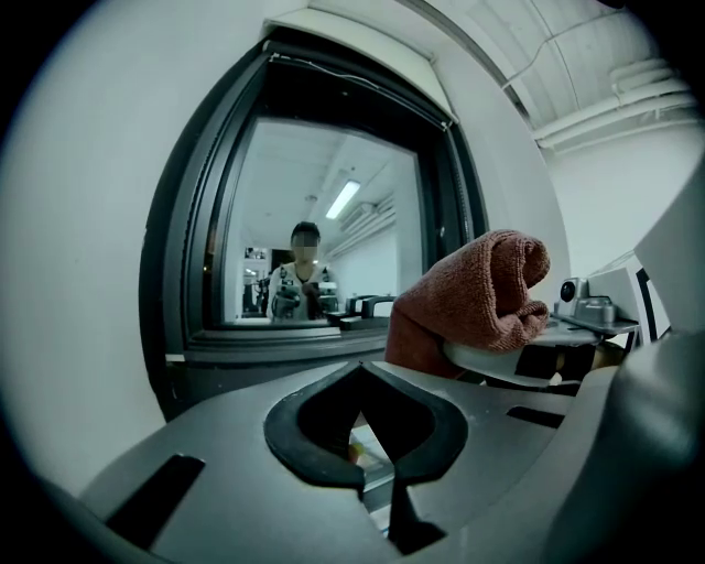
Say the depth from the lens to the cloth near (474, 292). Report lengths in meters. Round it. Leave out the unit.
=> 0.06
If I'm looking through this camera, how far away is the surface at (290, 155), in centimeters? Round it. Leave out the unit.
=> 184
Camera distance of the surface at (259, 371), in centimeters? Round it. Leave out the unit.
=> 22
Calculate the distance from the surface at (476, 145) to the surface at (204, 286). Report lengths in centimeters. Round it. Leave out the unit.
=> 92
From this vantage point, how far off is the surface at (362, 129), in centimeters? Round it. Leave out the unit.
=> 55
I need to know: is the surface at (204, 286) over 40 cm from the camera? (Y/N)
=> N.
